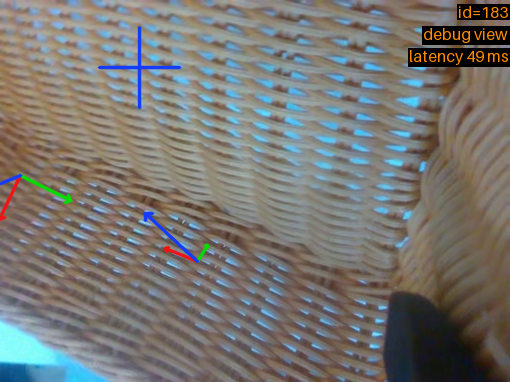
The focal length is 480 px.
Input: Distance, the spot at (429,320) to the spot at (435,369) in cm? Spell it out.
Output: Two centimetres.
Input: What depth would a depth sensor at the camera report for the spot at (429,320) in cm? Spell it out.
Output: Ten centimetres.
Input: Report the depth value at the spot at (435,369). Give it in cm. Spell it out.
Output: Eight centimetres.
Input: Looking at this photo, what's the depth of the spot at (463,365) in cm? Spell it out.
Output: Nine centimetres.
